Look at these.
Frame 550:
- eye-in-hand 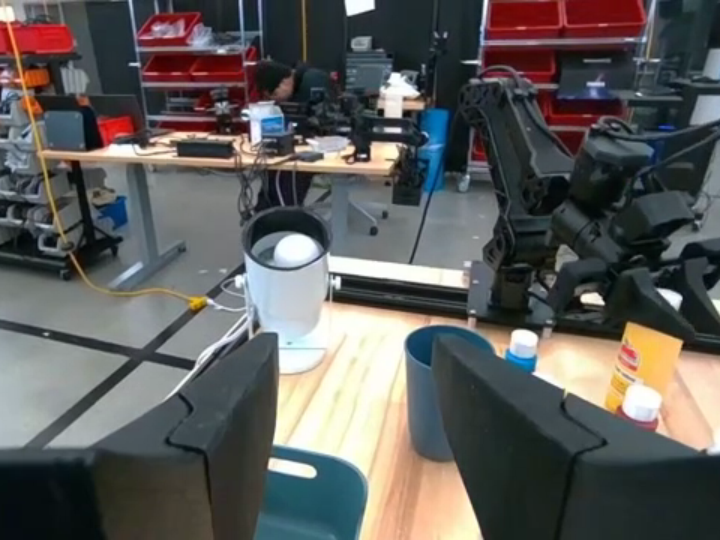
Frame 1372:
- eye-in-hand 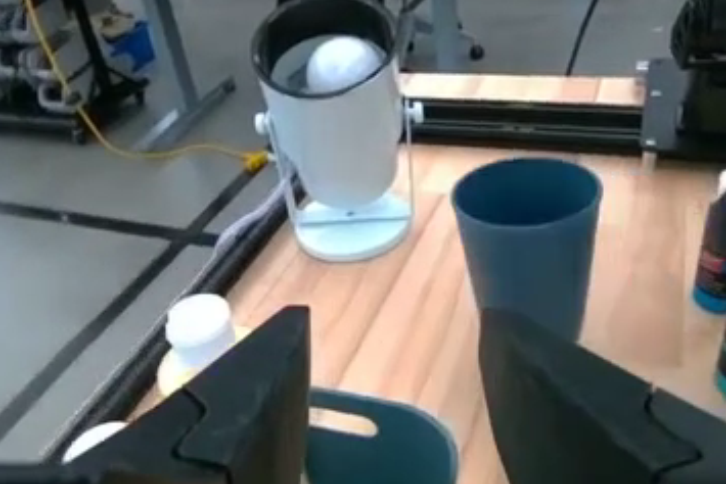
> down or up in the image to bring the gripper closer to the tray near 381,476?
Down.
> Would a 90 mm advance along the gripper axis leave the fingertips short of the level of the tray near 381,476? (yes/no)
Yes.
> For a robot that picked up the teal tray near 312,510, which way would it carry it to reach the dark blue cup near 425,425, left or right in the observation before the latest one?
Right.
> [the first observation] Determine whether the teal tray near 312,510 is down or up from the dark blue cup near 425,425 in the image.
Down.
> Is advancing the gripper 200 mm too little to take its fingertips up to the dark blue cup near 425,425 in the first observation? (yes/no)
Yes.
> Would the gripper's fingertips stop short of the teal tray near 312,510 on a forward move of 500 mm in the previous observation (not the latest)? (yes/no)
No.
